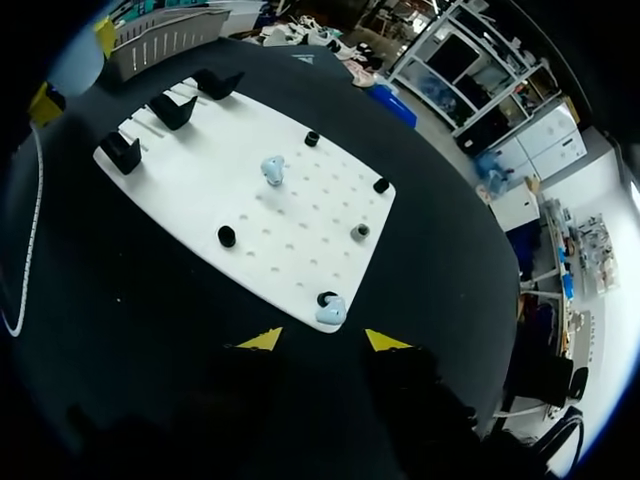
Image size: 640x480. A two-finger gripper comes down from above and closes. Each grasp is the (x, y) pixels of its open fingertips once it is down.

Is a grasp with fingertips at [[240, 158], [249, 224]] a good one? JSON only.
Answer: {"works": false, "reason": "slips"}

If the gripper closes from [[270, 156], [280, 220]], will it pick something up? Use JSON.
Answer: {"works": true}

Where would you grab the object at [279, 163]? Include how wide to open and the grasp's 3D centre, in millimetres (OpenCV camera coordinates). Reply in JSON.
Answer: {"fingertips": [[244, 182], [291, 188]], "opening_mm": 36, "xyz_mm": [-42, -49, 147]}

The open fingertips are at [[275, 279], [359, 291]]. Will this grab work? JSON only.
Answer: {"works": false, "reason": "slips"}

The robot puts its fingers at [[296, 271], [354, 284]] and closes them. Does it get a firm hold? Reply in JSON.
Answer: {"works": false, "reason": "misses"}

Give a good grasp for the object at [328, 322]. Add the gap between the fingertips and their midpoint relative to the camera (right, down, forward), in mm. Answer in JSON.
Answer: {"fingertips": [[292, 280], [349, 340]], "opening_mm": 57, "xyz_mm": [-2, 40, 136]}

